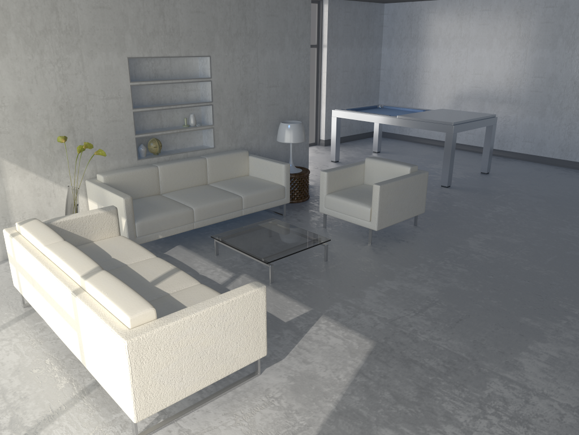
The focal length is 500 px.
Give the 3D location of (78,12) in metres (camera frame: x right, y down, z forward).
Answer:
(-1.82, -1.77, 4.33)

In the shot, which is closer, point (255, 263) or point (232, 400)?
point (232, 400)

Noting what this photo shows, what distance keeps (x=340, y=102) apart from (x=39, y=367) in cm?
740

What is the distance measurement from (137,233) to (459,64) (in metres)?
6.64

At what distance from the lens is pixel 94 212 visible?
12.5 feet

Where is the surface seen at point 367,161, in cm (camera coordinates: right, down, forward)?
(83, -59, 531)

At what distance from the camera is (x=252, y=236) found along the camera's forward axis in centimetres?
443

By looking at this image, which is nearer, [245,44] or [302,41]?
[245,44]

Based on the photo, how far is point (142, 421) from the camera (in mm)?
2540

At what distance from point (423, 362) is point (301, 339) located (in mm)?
767

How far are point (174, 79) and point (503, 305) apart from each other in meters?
3.82

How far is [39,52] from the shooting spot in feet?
13.8

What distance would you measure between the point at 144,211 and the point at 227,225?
1.02 metres

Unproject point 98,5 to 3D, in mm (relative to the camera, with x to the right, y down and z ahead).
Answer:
(-1688, -1868, 4424)

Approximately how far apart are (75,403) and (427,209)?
14.0ft

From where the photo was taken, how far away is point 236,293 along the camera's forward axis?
2.58m

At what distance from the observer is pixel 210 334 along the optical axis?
8.15 ft

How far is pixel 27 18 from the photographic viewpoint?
408 cm

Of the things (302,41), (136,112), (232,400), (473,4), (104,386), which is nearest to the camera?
(104,386)

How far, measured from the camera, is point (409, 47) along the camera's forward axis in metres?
9.25

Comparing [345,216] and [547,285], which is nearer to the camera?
[547,285]

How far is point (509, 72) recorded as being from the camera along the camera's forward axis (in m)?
8.03

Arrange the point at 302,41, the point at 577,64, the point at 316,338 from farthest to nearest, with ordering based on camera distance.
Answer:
the point at 577,64 > the point at 302,41 > the point at 316,338
